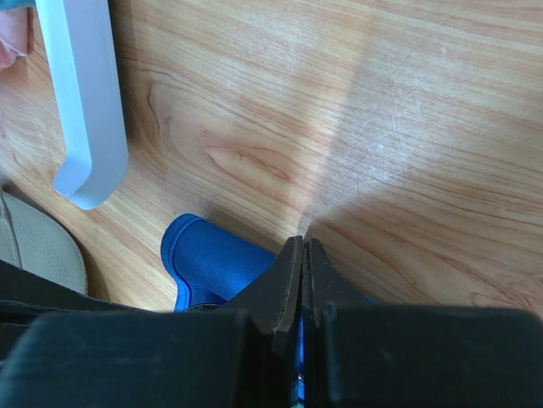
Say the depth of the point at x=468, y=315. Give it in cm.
About 3.2 cm

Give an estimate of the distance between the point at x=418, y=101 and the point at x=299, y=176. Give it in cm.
About 5.4 cm

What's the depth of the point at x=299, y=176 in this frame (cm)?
About 14.5 cm

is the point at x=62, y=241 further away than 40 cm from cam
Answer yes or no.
No

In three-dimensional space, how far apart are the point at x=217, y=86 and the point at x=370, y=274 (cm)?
About 9.9 cm

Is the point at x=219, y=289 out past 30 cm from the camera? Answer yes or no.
No

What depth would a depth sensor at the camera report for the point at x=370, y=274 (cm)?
About 13.9 cm

